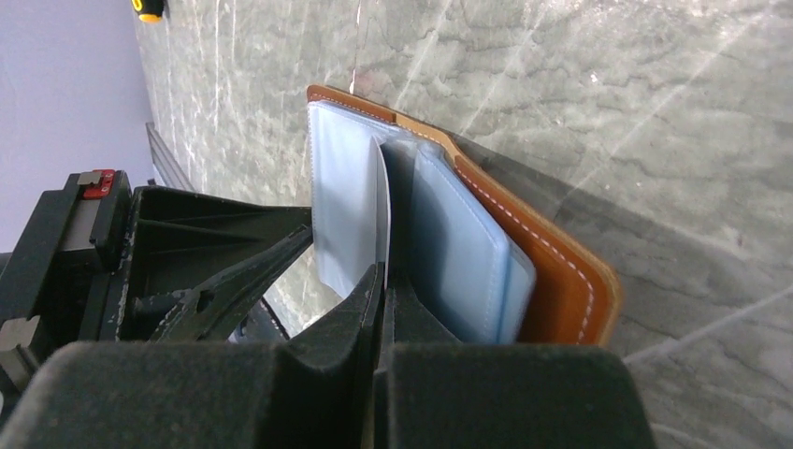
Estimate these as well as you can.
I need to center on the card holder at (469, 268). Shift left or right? Right
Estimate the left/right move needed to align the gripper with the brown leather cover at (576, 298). 0.045 meters right
